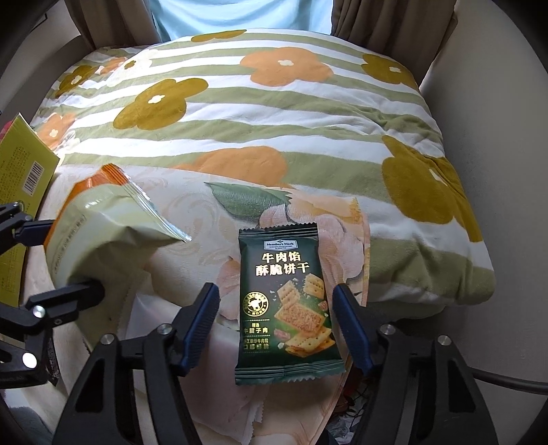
the spot at (270, 340) z-depth: 98 mm
farther from camera (the white wrapper @ (154, 318) vs the floral cloth @ (205, 219)): the floral cloth
farther from camera (the spot at (446, 310) vs the green cracker packet @ (286, 304)): the spot at (446, 310)
the spot at (393, 252) vs the spot at (148, 191) closest: the spot at (148, 191)
